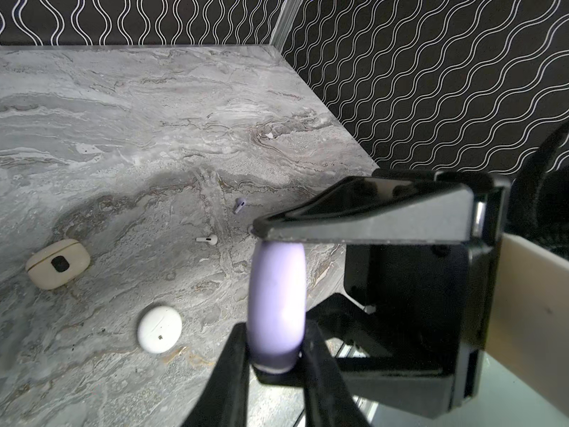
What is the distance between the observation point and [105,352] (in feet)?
0.908

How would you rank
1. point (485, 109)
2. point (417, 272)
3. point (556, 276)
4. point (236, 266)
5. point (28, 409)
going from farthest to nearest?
point (485, 109)
point (236, 266)
point (28, 409)
point (417, 272)
point (556, 276)

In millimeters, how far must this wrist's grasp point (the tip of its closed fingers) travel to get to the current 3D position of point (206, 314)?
281

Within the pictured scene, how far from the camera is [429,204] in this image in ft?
0.293

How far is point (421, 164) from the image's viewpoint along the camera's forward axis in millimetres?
692

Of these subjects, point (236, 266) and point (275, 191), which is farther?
point (275, 191)

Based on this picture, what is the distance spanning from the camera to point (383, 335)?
0.412ft

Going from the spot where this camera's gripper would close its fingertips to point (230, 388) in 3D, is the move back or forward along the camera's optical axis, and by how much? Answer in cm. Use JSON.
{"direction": "back", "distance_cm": 3.1}

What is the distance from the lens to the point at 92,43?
0.480 metres

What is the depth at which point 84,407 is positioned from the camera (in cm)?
25.2

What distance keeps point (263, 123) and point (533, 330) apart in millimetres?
568

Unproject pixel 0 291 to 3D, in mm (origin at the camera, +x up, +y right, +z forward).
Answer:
(-80, -311, 258)

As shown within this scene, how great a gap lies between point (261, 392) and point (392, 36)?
781mm

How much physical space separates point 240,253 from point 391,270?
0.996ft

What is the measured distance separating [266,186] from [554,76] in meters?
0.600

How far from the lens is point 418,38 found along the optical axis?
1.897 ft

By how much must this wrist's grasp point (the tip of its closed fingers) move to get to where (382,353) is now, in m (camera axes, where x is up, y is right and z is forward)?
(-0.015, 0.049, 0.020)

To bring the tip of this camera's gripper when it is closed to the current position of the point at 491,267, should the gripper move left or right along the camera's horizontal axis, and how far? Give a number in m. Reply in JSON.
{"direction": "right", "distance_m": 0.092}

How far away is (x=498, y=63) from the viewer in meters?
0.508

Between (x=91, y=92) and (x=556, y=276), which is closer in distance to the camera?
(x=556, y=276)

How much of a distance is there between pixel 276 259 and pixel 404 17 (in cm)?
74.8

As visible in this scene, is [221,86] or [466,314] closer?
[466,314]

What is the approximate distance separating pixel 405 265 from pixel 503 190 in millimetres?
50

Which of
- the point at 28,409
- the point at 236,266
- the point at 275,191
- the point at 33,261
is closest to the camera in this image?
the point at 28,409

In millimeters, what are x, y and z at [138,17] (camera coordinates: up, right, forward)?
(410, -328, 504)

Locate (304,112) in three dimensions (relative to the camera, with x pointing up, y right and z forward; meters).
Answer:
(0.280, 0.059, 0.691)

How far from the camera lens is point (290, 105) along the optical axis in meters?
0.671
